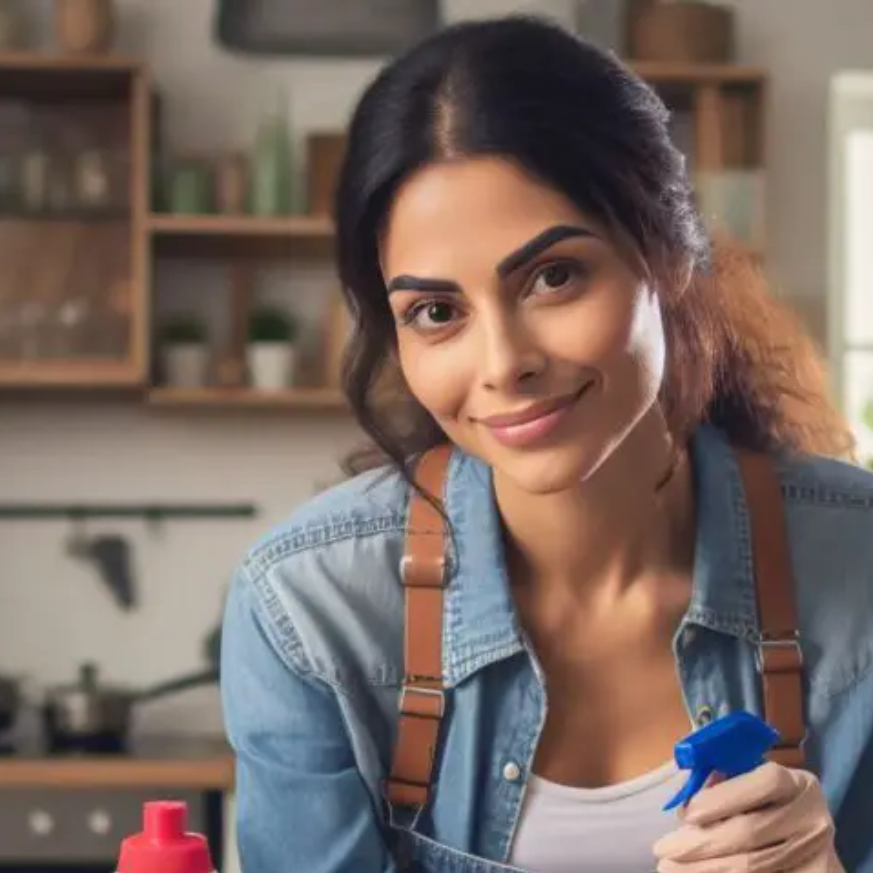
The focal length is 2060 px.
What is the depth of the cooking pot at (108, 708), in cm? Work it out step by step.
Opposite edges: (56, 686), (210, 686)
Real span ≈ 25.0 cm
Span in pixels = 210 − 56 = 154 px
Depth = focal length × real span / span in pixels = 2060 × 25.0 / 154 = 334.4 cm
